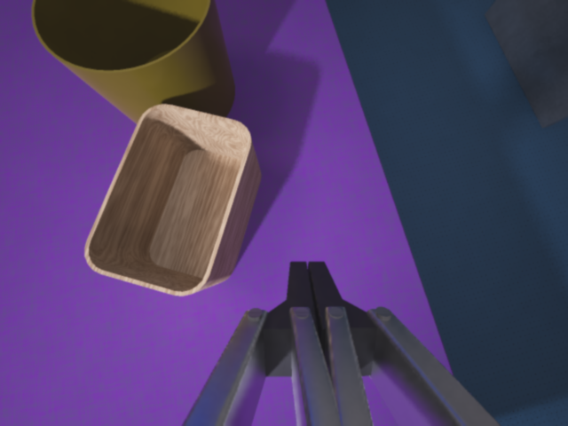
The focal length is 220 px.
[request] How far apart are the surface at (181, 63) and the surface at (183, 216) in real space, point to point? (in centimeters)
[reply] 14
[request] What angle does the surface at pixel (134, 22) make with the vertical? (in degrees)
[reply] 3
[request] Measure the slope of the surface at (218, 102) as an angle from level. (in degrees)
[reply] 87
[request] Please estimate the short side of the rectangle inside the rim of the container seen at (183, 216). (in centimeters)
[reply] 9
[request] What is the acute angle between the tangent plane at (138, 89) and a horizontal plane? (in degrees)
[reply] 88
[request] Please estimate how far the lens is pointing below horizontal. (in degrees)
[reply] 79
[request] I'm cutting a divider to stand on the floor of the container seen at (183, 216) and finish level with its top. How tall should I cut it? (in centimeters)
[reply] 7
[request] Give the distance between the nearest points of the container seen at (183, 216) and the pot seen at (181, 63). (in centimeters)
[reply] 1
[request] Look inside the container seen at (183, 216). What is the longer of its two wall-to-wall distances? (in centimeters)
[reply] 13
